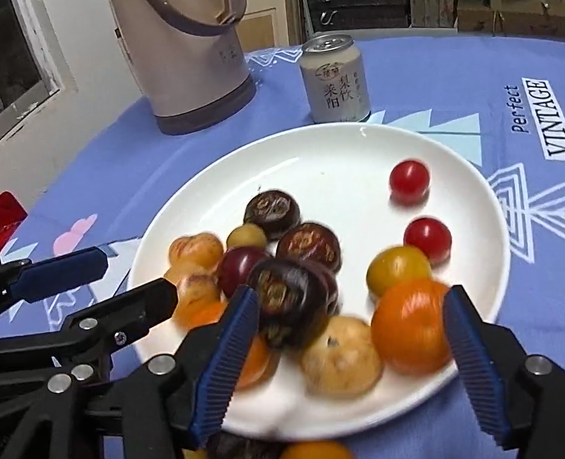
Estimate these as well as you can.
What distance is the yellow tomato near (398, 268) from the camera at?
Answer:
187mm
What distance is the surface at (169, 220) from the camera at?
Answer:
296mm
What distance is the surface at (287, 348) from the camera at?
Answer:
176mm
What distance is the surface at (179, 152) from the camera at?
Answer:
441mm
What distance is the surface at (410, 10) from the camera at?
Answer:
1101mm
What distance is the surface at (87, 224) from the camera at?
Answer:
394mm
